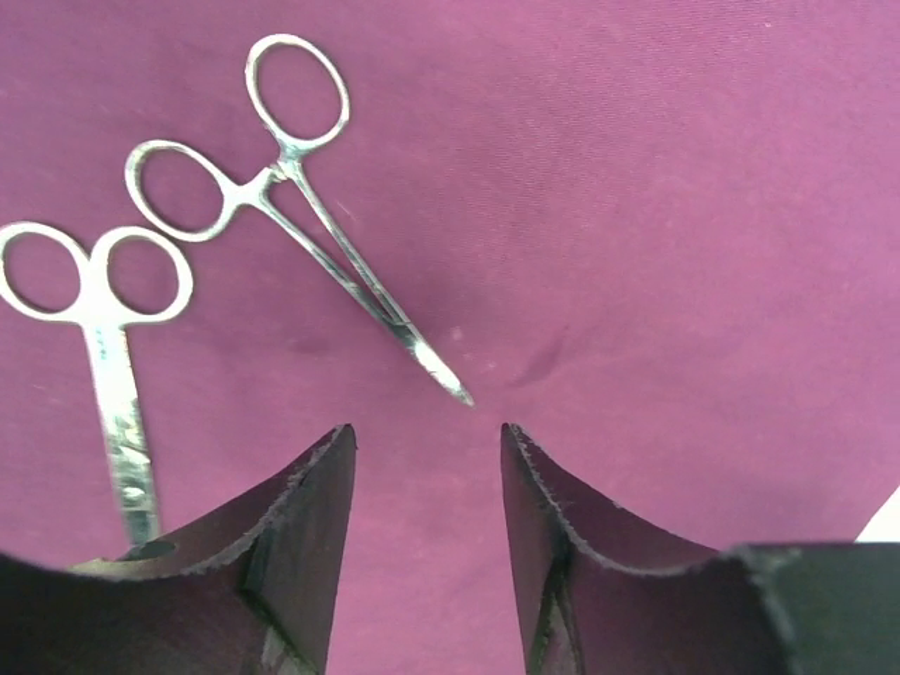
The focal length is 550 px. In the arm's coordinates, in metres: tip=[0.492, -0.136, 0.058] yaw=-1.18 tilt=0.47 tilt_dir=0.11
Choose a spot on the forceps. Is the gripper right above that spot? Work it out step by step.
Forceps: pixel (409, 338)
Spot straight below the gripper: (417, 373)
Offset right in the image ≈ -0.002 m
Offset up in the image ≈ 0.013 m
Image right, in the arm's axes = (cos(yaw), sin(yaw)) = (cos(-1.18), sin(-1.18)) = (0.381, -0.925)
Image up, in the arm's axes = (-sin(yaw), cos(yaw)) = (0.925, 0.381)
Move = offset right * image right + offset up * image up = -0.002 * (0.381, -0.925) + 0.013 * (0.925, 0.381) = (0.011, 0.007) m
Goal = tip + move = (0.492, -0.136) + (0.011, 0.007) = (0.503, -0.129) m
Distance to move = sqrt(0.011^2 + 0.007^2) = 0.013 m
Lined up (within 0.02 m)? 0.013 < 0.02, so yes
